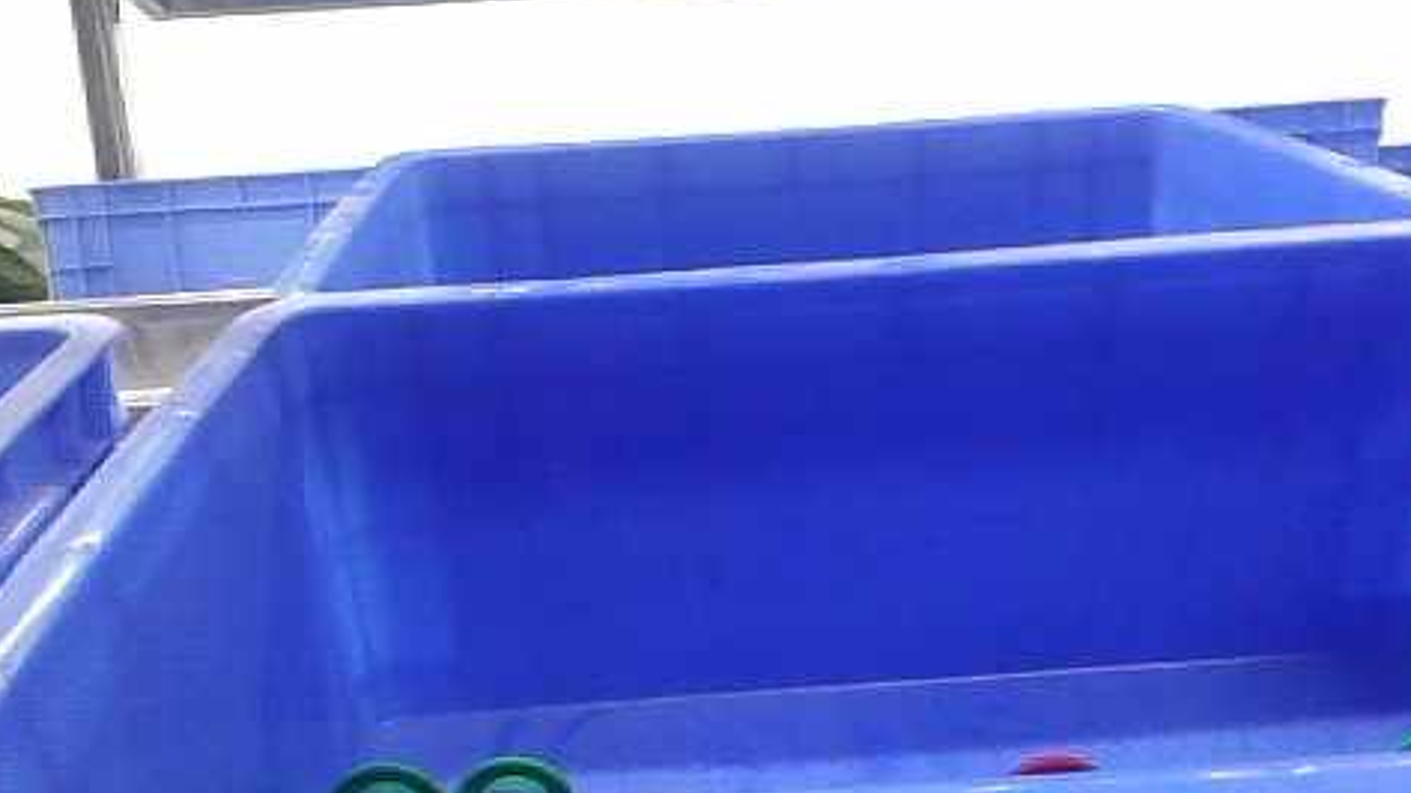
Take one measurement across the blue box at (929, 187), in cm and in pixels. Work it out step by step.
Physical size ~ 42.7 cm
Endpoints: (319, 227), (1349, 161)
Apparent size = sqrt((1349 - 319)**2 + (227 - 161)**2) = 1032 px
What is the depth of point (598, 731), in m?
0.532
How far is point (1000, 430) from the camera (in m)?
0.508
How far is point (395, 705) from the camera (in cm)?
54.0
